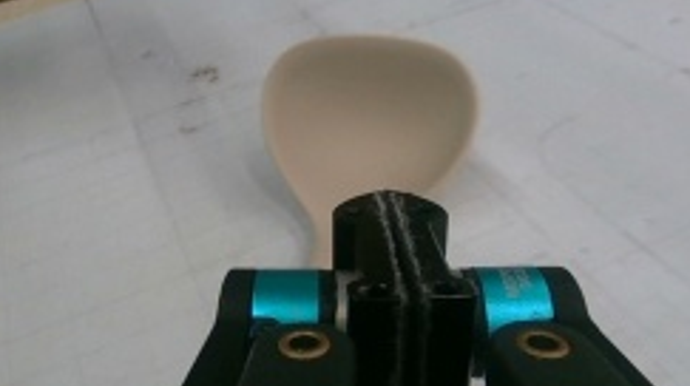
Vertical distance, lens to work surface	0.17 metres
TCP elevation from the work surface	0.09 metres
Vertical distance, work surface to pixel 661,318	0.00 metres
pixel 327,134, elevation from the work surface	0.03 metres
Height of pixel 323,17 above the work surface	0.00 metres
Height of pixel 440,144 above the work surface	0.03 metres
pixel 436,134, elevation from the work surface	0.03 metres
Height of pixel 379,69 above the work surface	0.05 metres
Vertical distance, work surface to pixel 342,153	0.02 metres
